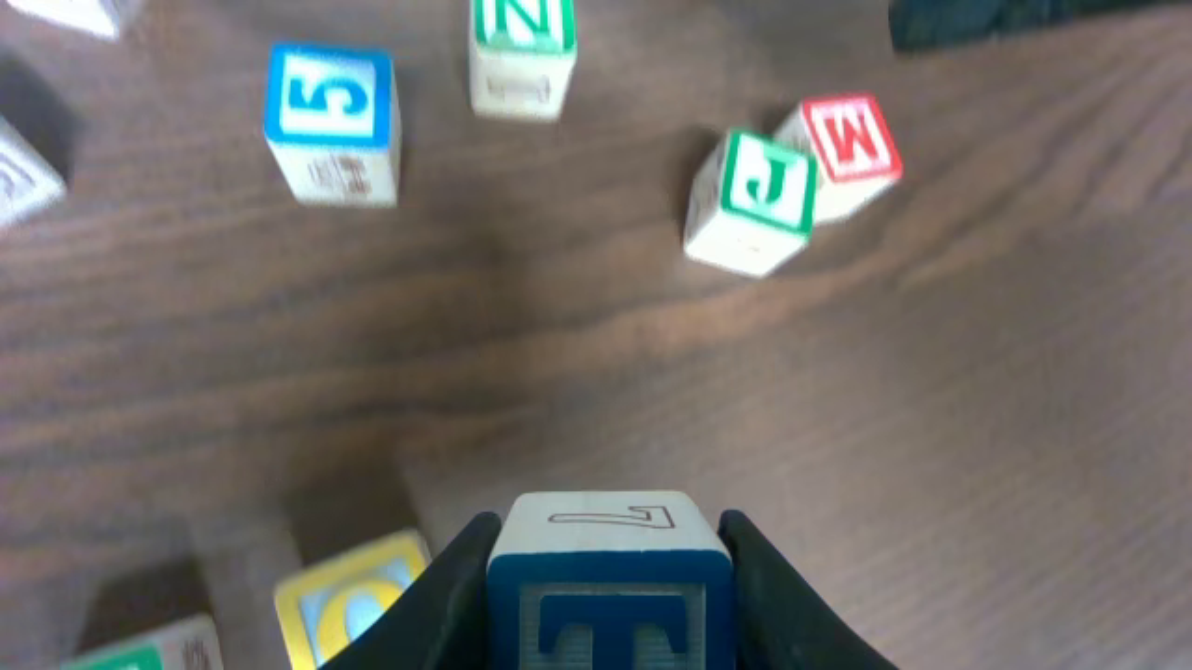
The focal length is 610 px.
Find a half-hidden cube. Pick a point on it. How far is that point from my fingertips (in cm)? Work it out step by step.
Where the fingertips would meet: at (594, 549), depth ≈ 9.5 cm
Half-hidden cube: at (609, 564), depth ≈ 7.2 cm
Ahead = object depth − fingertip depth = 7.2 − 9.5 = -2.3 cm
Right of the fingertips ≈ 0.2 cm
Down from the fingertips ≈ -0.6 cm
Straight-line distance = √(ahead² + right² + down²) = √((-2.3)² + 0.2² + (-0.6)²) = 2.4 cm
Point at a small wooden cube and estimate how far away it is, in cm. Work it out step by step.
Location: (332, 114)
Edges: (332, 49), (332, 203)
Apparent size = 203 − 49 = 154 px
Physical size ≈ 4.2 cm
Distance = focal length × physical size / apparent size = 610 × 4.2 / 154 = 16.6 cm
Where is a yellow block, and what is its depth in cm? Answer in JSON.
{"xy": [365, 577], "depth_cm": 12.8}
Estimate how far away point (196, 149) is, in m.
0.175
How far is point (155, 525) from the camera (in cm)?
14.7
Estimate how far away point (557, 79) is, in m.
0.186
